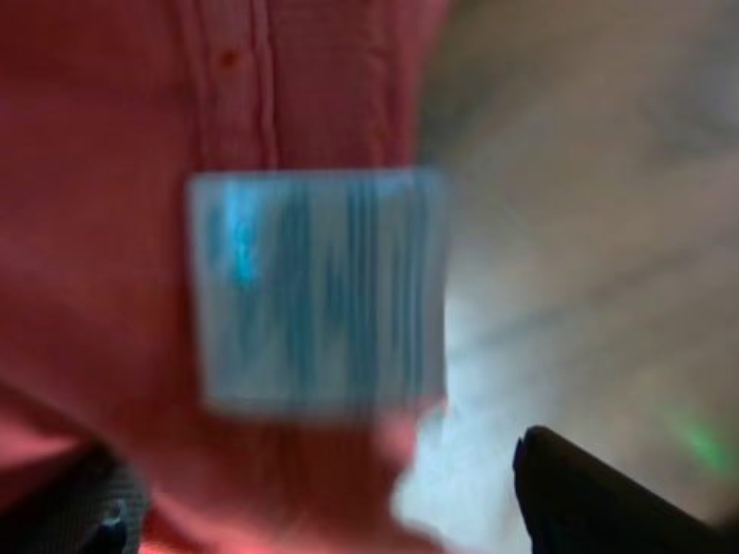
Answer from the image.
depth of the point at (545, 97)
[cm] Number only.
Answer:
10.6
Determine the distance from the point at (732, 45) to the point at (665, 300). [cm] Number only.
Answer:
6.3
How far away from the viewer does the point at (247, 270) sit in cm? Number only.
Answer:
10.9
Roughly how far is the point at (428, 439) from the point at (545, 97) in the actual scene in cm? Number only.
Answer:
9.2
